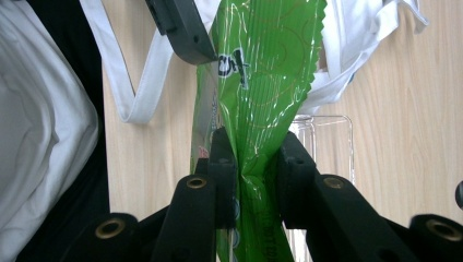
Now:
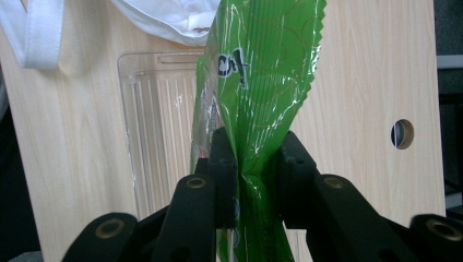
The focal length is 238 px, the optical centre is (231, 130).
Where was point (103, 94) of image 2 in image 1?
[179, 142]
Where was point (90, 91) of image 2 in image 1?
[169, 139]
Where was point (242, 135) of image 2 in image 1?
moved
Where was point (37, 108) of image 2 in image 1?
[126, 152]
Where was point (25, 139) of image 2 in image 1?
[114, 178]
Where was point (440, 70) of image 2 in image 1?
out of view
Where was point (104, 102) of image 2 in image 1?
[179, 149]
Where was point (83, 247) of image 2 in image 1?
on the gripper
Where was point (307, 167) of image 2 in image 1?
on the gripper
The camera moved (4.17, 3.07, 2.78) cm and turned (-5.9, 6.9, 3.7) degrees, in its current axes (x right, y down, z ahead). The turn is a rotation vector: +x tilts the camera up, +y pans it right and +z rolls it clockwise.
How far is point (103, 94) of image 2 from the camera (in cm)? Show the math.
Same point in image 1: (179, 142)
Lens distortion: small
Without the rotation = (179, 142) rotated by (5.9, -6.9, -3.7) degrees = (148, 122)
Parallax in x = 148 − 103 = 45 px
Pixels from centre = 148 − 231 = -83 px
Depth = (focal length × move right − pixels from centre × move ahead) / parallax = (238 × 4.17 − (-83) × 2.78) / 45 = (992.46 − (-230.74)) / 45 = 1223.2 / 45 = 27.2 cm
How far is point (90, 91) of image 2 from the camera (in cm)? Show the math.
Same point in image 1: (169, 139)
Lens distortion: small
Without the rotation = (169, 139) rotated by (5.9, -6.9, -3.7) degrees = (137, 119)
Parallax in x = 137 − 90 = 47 px
Pixels from centre = 137 − 231 = -94 px
Depth = (focal length × move right − pixels from centre × move ahead) / parallax = (238 × 4.17 − (-94) × 2.78) / 47 = (992.46 − (-261.32)) / 47 = 1253.78 / 47 = 26.7 cm
